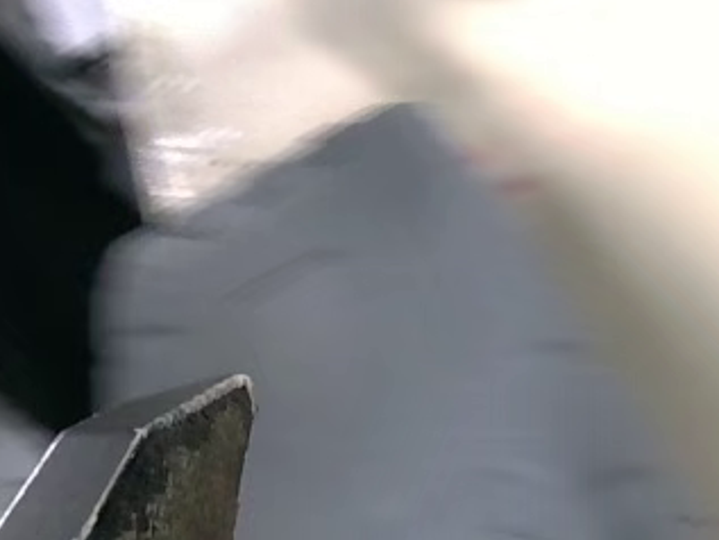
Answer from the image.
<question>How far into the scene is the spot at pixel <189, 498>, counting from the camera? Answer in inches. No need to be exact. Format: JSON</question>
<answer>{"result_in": 3}</answer>
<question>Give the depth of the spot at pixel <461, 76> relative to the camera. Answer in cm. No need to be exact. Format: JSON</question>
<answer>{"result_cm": 35}</answer>
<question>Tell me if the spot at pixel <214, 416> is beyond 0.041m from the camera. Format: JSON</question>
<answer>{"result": true}</answer>
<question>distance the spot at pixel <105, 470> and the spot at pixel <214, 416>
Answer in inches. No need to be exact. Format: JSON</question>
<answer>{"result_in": 1}</answer>
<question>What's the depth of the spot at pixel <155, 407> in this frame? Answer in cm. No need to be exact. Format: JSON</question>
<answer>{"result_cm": 8}</answer>
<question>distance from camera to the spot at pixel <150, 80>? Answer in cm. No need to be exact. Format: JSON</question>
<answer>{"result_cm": 52}</answer>
